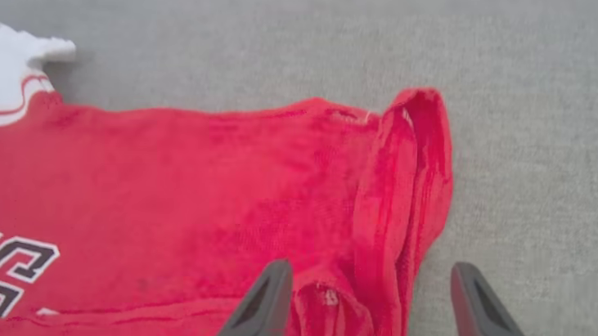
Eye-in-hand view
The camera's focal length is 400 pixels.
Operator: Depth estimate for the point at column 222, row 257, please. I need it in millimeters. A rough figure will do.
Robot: 212 millimetres, roughly.
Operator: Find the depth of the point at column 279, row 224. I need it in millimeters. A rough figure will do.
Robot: It's 211 millimetres away.
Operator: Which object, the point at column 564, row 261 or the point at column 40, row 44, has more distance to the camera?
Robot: Probably the point at column 40, row 44.
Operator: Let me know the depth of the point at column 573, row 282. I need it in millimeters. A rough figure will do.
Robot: Around 160 millimetres.
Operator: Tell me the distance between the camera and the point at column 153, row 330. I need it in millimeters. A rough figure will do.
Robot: Estimated at 195 millimetres.
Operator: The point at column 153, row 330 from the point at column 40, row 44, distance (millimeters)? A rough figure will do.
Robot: Roughly 254 millimetres.
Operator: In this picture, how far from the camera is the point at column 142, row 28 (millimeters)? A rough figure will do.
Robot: 344 millimetres from the camera.
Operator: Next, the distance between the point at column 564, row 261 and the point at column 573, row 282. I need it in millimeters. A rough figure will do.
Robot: Straight line: 10 millimetres.
